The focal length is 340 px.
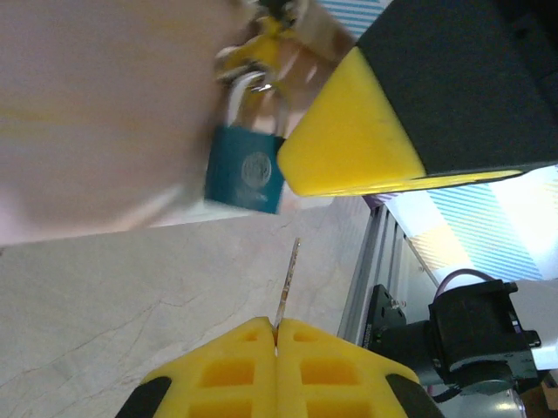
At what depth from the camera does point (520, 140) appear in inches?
2.96

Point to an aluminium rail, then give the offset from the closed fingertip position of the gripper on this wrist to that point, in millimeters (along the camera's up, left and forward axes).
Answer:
[366, 271], offset (-48, -125, 373)

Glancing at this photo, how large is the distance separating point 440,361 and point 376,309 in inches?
4.25

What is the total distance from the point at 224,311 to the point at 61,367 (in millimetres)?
113

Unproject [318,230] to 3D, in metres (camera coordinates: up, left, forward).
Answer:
(-0.024, -0.054, 0.416)

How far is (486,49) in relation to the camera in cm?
7.6

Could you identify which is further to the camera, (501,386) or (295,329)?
(501,386)

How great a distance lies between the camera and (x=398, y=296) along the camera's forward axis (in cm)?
50.7

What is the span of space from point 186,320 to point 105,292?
0.057 m

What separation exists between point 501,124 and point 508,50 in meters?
0.017

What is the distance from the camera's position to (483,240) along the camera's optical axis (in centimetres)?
61.3

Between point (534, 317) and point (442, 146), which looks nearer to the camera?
point (442, 146)

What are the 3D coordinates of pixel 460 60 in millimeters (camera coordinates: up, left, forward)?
(34, -42, 76)

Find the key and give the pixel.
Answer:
(288, 279)

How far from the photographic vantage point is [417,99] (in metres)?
0.078

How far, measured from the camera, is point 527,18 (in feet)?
0.253

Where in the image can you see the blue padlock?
(247, 171)

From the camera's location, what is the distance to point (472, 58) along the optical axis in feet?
0.249

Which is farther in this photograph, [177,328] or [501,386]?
[501,386]

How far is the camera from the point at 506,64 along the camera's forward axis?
0.247 feet
